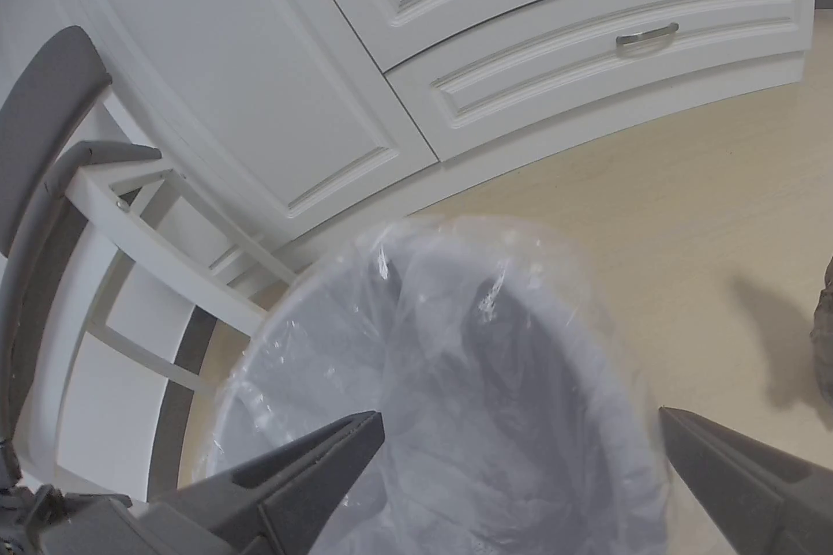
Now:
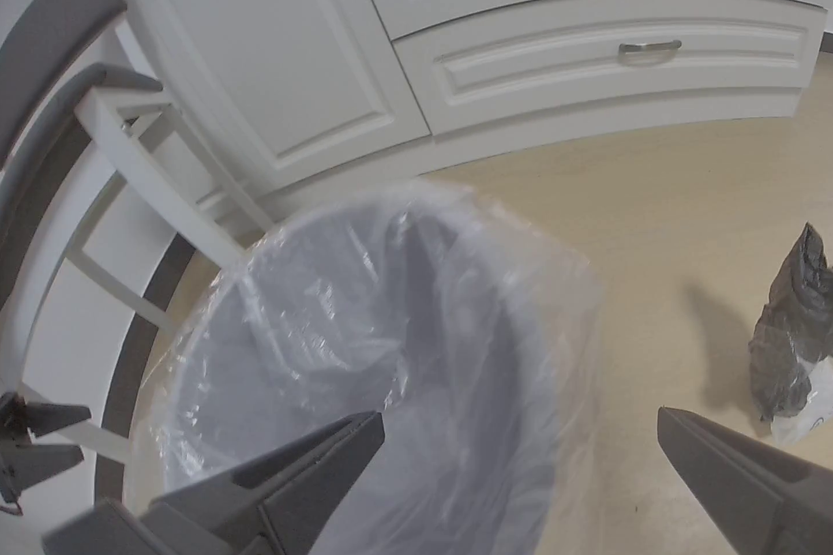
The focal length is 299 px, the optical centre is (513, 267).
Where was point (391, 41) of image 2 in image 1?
[383, 73]
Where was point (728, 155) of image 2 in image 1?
[746, 133]
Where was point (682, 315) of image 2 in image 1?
[732, 312]
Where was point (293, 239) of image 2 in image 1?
[308, 302]
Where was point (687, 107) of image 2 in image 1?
[695, 90]
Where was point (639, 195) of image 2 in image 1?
[664, 190]
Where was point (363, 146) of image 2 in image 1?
[372, 184]
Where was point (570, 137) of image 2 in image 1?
[581, 141]
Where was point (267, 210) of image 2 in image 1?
[286, 261]
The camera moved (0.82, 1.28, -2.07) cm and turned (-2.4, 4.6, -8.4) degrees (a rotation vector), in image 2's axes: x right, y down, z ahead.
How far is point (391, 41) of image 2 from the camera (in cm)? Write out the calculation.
Match in image 1: (383, 73)
Lens distortion: too large to triangulate
Depth: about 37.1 cm
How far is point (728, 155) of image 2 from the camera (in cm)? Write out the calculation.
Match in image 1: (746, 133)
Lens distortion: too large to triangulate
Depth: about 45.5 cm
